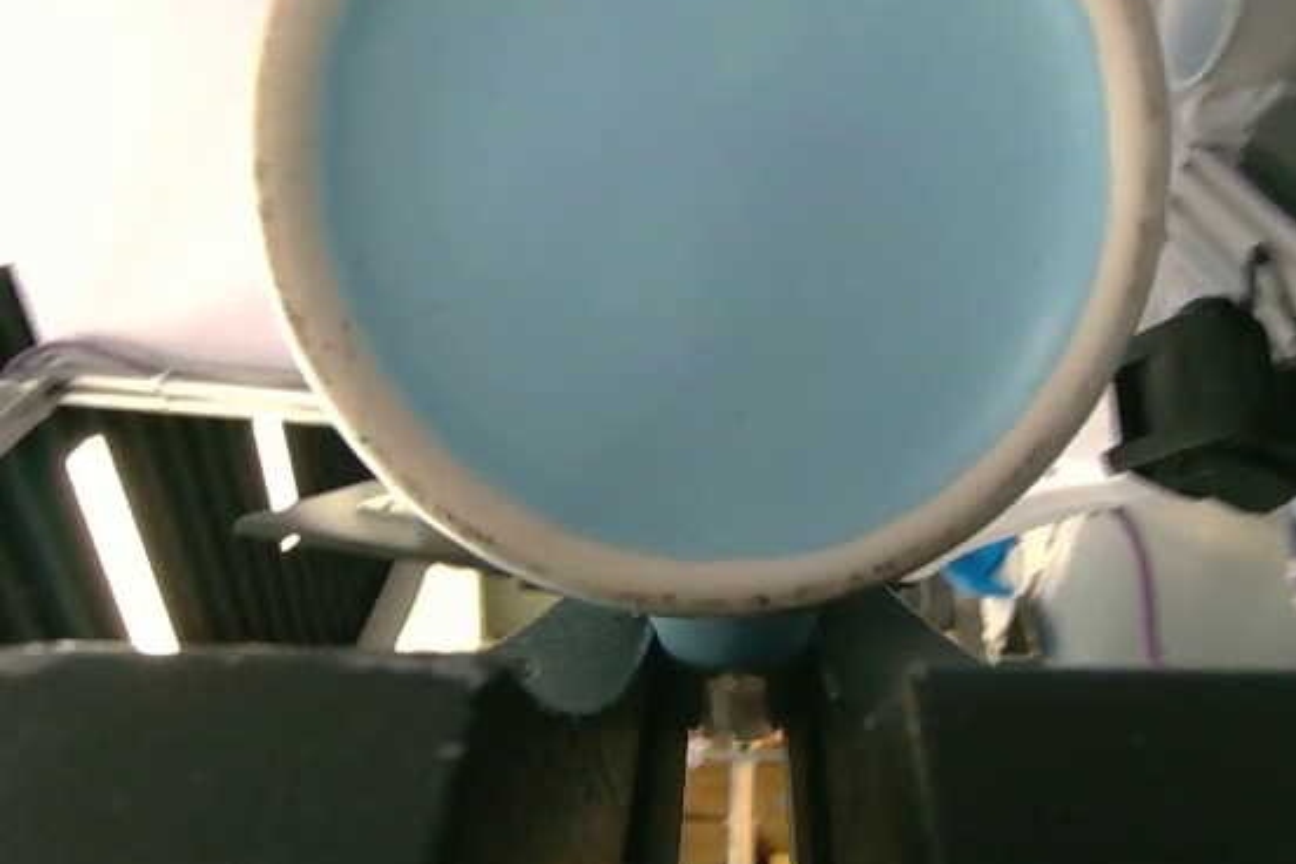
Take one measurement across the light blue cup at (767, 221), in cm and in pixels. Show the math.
True size ≈ 6.2 cm
Endpoints: (264, 221), (1158, 221)
Apparent size = 1158 − 264 = 894 px
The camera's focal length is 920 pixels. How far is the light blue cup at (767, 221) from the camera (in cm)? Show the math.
Depth = focal length × true size ÷ apparent size = 920 × 6.2 ÷ 894 = 6.4 cm
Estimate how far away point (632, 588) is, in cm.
6.6
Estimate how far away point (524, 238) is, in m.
0.064
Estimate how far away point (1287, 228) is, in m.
0.564
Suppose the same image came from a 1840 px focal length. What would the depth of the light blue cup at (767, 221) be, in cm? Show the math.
Depth = focal length × true size ÷ apparent size = 1840 × 6.2 ÷ 894 = 12.8 cm
